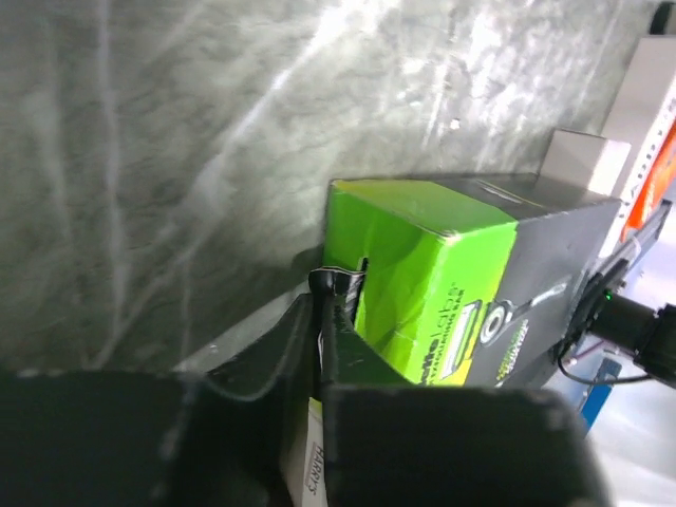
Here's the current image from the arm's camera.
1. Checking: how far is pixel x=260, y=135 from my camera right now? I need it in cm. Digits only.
12.6
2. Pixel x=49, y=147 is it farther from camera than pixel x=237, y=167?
no
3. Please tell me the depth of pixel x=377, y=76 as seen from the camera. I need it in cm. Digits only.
14.8
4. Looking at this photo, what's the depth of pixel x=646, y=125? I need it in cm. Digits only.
30.2
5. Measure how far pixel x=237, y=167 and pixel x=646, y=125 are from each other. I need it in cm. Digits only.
32.2
